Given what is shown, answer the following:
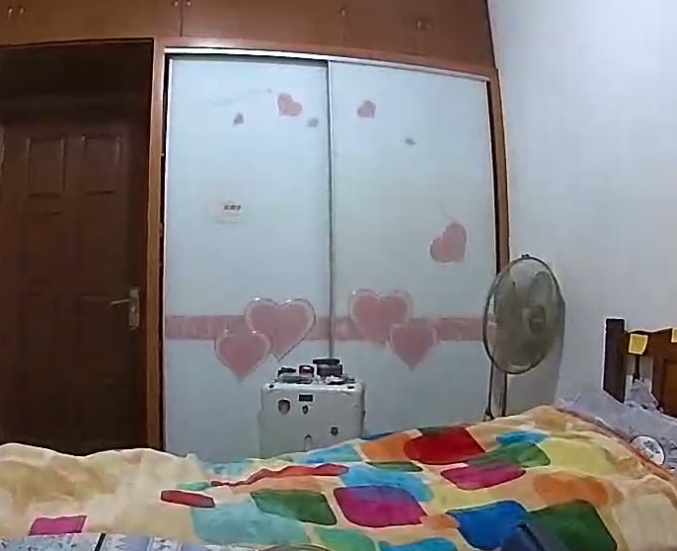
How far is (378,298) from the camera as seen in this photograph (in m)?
2.528

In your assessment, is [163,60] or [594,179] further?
[163,60]

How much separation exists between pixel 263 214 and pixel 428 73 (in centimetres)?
100.7

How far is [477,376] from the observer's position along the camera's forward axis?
8.522 ft

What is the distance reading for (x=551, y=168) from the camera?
7.633ft

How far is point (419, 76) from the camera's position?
263.7 centimetres

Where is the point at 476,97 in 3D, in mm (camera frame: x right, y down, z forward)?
(651, -830, 2696)

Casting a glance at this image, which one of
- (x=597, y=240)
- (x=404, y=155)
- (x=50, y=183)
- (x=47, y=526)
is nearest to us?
(x=47, y=526)

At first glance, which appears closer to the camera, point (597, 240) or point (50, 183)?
point (597, 240)

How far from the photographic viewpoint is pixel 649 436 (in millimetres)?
1336

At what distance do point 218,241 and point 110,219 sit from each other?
31.45 inches

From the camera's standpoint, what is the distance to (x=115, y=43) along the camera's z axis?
7.637ft

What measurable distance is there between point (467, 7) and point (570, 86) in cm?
84.9

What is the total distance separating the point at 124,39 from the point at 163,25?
172 mm

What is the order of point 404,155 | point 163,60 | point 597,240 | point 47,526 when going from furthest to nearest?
point 404,155 > point 163,60 > point 597,240 > point 47,526

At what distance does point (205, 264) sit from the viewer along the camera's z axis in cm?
238.8

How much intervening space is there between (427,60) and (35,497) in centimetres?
239.8

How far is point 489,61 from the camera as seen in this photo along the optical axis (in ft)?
8.926

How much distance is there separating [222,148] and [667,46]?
5.665 feet

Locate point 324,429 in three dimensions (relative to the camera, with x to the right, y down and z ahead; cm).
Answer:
(-4.4, 52.8, 205.5)

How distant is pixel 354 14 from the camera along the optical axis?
2.563 m

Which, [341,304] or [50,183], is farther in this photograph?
[50,183]

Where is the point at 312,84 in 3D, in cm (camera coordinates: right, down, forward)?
(-9.4, -82.4, 252.9)
